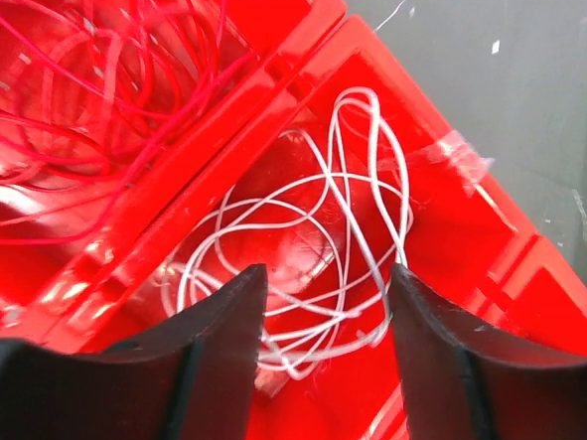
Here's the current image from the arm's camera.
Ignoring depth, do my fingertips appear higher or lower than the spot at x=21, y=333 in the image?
higher
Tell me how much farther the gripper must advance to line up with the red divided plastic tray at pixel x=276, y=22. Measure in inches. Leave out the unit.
3.1
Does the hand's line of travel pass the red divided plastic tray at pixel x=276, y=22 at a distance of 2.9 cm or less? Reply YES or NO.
NO
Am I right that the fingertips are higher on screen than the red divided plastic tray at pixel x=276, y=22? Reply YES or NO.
NO
